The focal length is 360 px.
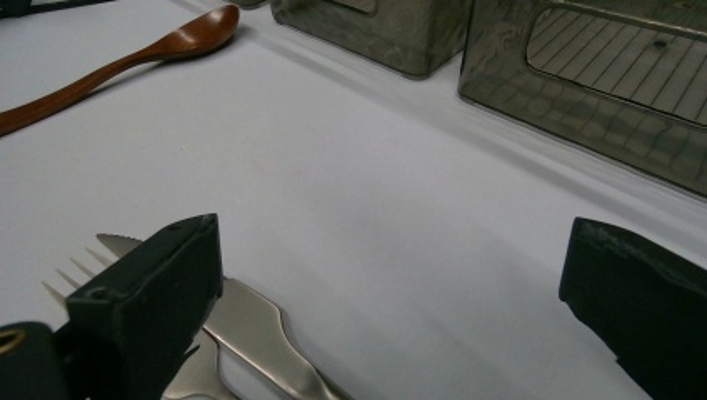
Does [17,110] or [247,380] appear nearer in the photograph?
[247,380]

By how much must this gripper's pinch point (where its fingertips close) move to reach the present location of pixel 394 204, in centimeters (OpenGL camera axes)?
(1.0, 0.5, -5.1)

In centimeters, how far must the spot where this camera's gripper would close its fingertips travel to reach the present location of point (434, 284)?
4.2

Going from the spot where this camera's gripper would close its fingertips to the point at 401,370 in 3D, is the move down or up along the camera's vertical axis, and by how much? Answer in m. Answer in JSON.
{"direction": "down", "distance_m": 0.050}

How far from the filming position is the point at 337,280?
0.462ft

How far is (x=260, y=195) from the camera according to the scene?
6.74 inches

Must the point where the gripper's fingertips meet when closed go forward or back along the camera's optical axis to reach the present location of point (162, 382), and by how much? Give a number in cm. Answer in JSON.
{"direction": "back", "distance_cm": 4.8}

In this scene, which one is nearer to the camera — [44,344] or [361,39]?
[44,344]

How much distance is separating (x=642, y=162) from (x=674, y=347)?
136 mm

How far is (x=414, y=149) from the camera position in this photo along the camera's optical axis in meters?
0.185

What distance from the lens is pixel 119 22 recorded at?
0.306m

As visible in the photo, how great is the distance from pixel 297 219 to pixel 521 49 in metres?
0.132

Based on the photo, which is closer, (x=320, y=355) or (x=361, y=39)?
(x=320, y=355)

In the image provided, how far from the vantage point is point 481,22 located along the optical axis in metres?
0.177

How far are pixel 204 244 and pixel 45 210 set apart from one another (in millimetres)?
151

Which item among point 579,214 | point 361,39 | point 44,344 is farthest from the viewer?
point 361,39

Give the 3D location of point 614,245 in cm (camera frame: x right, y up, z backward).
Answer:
(5.3, -0.9, -7.3)

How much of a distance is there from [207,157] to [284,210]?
0.059 m

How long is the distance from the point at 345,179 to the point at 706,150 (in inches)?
5.89

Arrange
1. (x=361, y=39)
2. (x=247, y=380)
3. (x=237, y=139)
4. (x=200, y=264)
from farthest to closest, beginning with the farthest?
(x=361, y=39)
(x=237, y=139)
(x=247, y=380)
(x=200, y=264)

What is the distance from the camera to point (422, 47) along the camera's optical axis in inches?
8.32

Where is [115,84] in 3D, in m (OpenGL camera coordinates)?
(-0.160, 0.078, -0.242)

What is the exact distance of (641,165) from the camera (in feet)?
0.547

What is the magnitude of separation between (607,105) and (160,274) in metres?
0.186

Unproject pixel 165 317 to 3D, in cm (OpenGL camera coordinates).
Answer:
(-3.3, -2.1, -6.5)

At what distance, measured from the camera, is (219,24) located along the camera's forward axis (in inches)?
10.12

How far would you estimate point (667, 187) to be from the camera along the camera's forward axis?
0.531ft
